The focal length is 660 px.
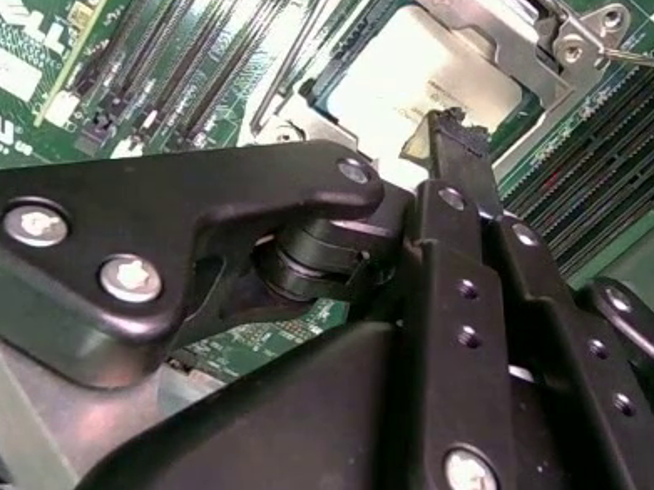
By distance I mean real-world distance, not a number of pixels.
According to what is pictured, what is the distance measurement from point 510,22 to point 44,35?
4.94 inches

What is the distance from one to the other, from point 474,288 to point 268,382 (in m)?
0.035

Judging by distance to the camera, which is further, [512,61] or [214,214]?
[512,61]

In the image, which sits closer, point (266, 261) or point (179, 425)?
point (179, 425)

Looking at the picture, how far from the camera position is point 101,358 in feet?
0.230

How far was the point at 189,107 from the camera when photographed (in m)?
0.190

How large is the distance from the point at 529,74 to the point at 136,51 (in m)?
0.105

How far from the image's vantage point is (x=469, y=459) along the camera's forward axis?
2.66 inches

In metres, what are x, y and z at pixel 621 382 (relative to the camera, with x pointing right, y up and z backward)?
(0.041, -0.019, -0.089)

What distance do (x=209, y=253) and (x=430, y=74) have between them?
0.333 feet

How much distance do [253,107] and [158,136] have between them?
0.028 m

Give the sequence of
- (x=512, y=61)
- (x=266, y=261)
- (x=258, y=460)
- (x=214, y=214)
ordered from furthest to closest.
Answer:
(x=512, y=61), (x=266, y=261), (x=214, y=214), (x=258, y=460)

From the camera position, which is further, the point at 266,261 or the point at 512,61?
the point at 512,61

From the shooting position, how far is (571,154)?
189 mm

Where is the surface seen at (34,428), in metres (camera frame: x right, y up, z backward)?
(-0.028, -0.018, -0.069)

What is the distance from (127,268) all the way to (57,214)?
0.41 inches

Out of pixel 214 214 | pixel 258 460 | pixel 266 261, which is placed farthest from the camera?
pixel 266 261

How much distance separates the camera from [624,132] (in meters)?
0.184

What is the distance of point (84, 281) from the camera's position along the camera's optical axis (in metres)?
0.070

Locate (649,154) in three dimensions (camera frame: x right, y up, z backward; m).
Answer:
(0.096, 0.027, -0.187)

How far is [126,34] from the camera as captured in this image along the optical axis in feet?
0.579

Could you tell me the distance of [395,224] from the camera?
0.380ft

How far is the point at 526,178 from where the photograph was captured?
197mm
